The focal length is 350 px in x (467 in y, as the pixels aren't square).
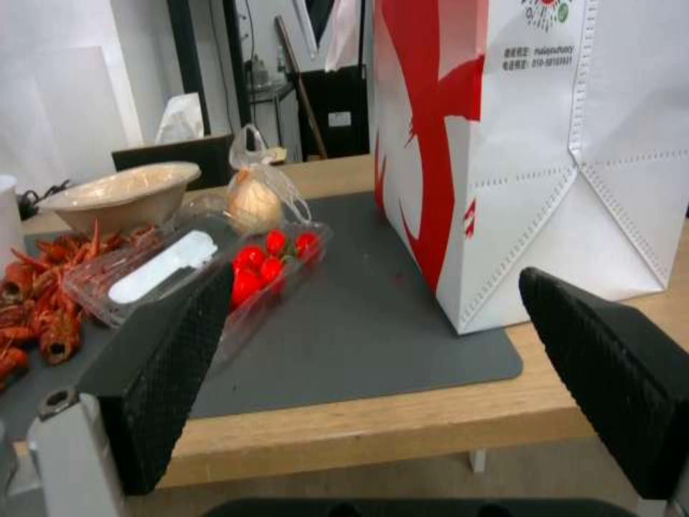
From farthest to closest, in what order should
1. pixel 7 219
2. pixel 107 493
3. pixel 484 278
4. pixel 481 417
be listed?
1. pixel 7 219
2. pixel 484 278
3. pixel 481 417
4. pixel 107 493

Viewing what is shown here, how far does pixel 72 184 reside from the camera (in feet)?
2.604

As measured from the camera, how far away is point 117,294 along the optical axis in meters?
0.350

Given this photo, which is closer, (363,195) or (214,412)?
(214,412)

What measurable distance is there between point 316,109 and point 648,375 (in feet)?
9.028

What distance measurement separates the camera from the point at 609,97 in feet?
0.807

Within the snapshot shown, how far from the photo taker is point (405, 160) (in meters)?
0.337

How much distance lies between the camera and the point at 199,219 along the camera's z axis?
0.547 meters

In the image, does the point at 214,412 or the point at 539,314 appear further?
the point at 214,412

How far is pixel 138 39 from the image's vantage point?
804 mm

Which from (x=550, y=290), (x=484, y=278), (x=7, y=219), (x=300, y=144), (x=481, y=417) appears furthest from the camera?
(x=300, y=144)

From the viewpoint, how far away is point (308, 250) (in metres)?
0.384

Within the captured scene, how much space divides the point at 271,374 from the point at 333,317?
0.075 m

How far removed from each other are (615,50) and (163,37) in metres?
0.991

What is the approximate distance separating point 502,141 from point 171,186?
43.1cm

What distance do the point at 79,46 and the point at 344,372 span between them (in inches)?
32.97

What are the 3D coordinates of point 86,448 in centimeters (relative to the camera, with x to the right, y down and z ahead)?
(-4.6, 2.5, 6.1)

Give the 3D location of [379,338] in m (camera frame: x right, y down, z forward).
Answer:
(0.029, 0.051, 0.300)

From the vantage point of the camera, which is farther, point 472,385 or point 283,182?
point 283,182

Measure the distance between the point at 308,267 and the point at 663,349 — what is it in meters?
0.335

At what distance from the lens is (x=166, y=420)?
0.264 ft

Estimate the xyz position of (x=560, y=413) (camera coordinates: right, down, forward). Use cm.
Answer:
(14.0, 7.5, 22.3)

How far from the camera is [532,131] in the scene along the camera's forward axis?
24.3 cm
